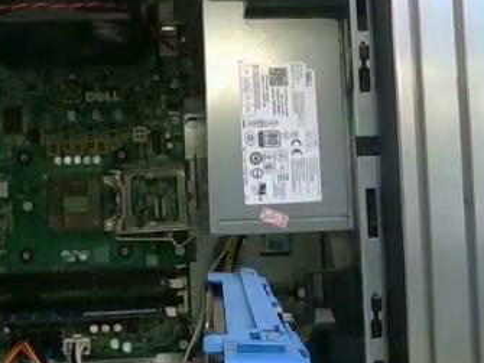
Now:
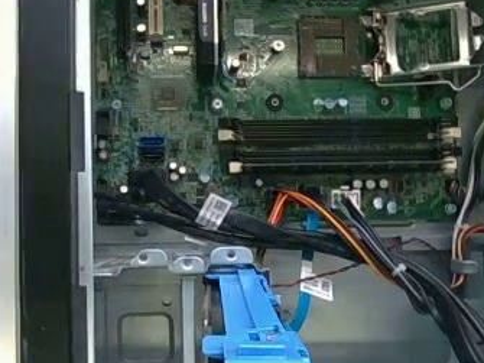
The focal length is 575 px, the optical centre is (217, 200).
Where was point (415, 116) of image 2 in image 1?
[152, 263]
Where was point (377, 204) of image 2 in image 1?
[114, 345]
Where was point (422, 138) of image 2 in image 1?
[155, 284]
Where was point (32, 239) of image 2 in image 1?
out of view
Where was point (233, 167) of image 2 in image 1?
out of view
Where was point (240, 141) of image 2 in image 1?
out of view
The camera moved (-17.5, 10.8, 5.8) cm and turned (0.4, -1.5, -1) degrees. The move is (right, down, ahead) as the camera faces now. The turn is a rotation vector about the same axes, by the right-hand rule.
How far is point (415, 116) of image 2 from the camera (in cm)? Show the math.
Same point in image 1: (152, 263)
Lens distortion: small
Without the rotation = (152, 263) rotated by (-0.4, 1.5, 1) degrees = (166, 266)
Shift in x = 166 - 415 = -249 px
Pixels from centre = 166 - 217 = -51 px
Depth = (focal length * move right - pixels from centre * move ahead) / shift = (575 * (-17.5) - (-51) * 5.8) / (-249) = (-10062.5 - (-295.8)) / (-249) = -9766.7 / (-249) = 39.2 cm
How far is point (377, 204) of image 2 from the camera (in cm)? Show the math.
Same point in image 1: (114, 345)
Lens distortion: small
Without the rotation = (114, 345) rotated by (-0.4, 1.5, 1) degrees = (127, 347)
Shift in x = 127 - 377 = -250 px
Pixels from centre = 127 - 217 = -90 px
Depth = (focal length * move right - pixels from centre * move ahead) / shift = (575 * (-17.5) - (-90) * 5.8) / (-250) = (-10062.5 - (-522)) / (-250) = -9540.5 / (-250) = 38.2 cm
